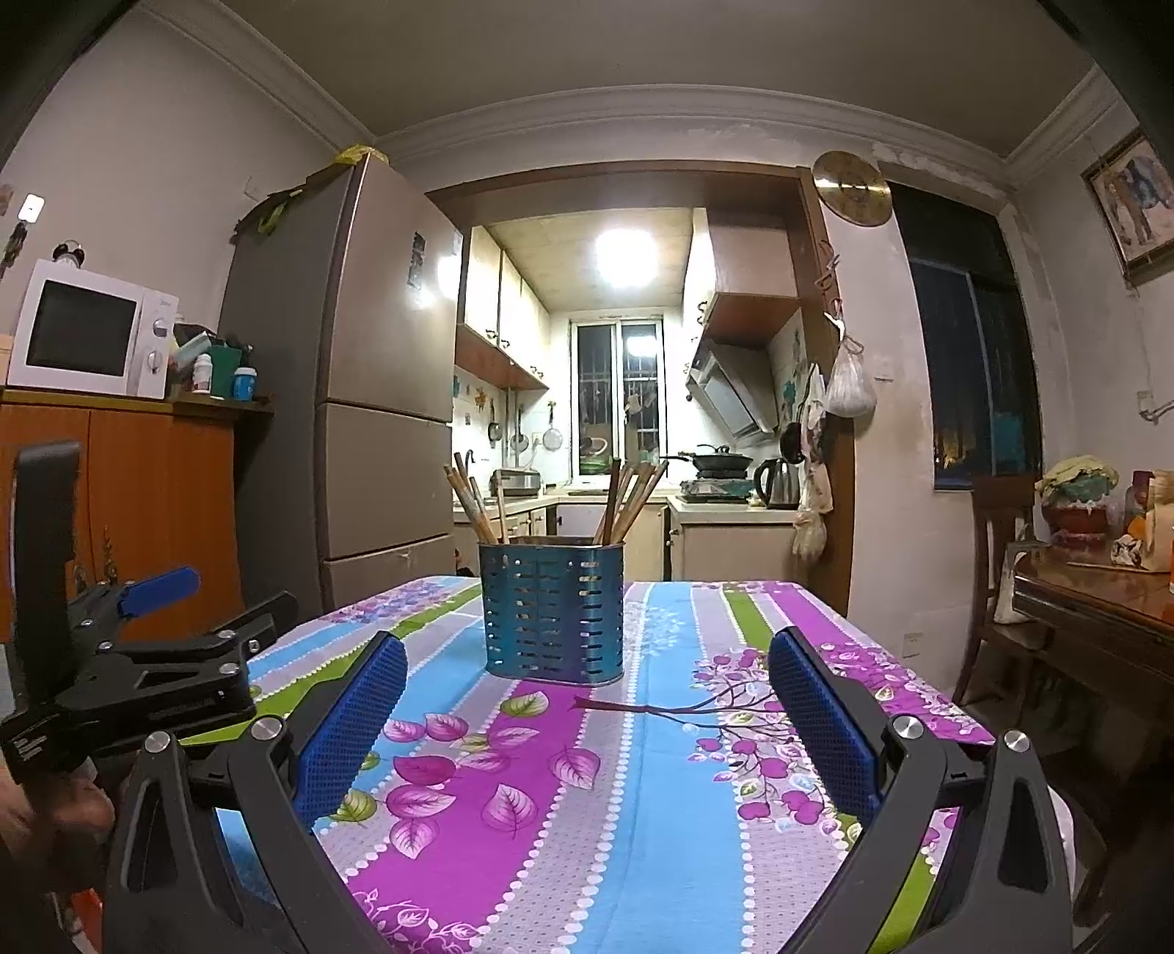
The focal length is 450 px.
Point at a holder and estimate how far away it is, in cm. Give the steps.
Position in the image: (551, 609)
Edge pixels: (483, 612), (623, 612)
Size in the image = 623 − 483 = 140 px
Actual size ≈ 14.1 cm
Depth = focal length × actual size ÷ size in the image = 450 × 14.1 ÷ 140 = 45.3 cm
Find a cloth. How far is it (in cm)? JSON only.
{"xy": [660, 807], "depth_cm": 23.0}
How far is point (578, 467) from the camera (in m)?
3.78
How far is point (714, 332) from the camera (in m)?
2.12
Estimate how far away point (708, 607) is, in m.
0.67
